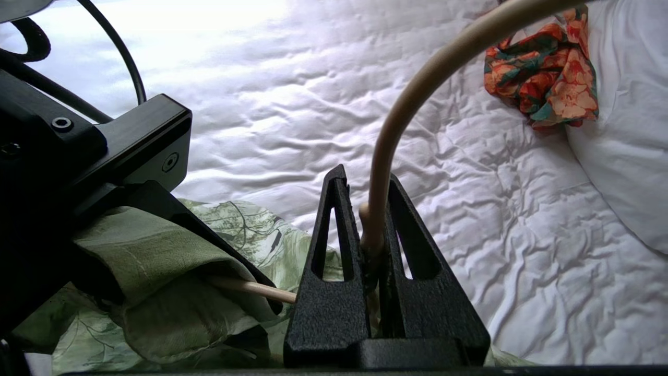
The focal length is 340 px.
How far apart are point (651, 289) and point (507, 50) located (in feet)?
1.950

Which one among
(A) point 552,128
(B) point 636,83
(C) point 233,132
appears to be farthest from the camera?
(A) point 552,128

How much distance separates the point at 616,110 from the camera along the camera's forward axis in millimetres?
694

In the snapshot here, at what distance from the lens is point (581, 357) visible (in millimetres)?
577

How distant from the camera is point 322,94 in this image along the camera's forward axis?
659 millimetres

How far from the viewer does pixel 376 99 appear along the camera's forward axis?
0.688m

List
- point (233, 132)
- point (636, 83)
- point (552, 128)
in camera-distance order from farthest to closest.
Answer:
point (552, 128) > point (636, 83) > point (233, 132)

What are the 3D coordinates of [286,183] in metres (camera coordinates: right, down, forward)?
(-0.082, -0.010, 0.571)

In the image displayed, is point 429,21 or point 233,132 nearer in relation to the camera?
point 233,132

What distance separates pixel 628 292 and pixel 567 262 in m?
0.141

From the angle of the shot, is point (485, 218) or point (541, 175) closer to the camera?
point (485, 218)

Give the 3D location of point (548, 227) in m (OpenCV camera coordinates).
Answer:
(0.433, 0.079, 0.672)

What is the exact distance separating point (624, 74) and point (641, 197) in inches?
10.24

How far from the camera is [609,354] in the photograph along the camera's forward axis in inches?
23.26

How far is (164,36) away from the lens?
1.991 ft

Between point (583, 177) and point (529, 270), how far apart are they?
0.996 feet

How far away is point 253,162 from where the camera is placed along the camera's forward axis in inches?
22.37

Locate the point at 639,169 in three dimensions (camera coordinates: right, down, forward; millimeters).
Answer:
(621, -39, 672)

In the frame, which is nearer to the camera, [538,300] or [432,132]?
[538,300]

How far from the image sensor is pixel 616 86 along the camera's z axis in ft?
2.302

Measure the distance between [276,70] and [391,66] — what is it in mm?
253

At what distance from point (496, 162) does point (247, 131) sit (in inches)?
20.24

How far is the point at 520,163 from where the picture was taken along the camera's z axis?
0.733m
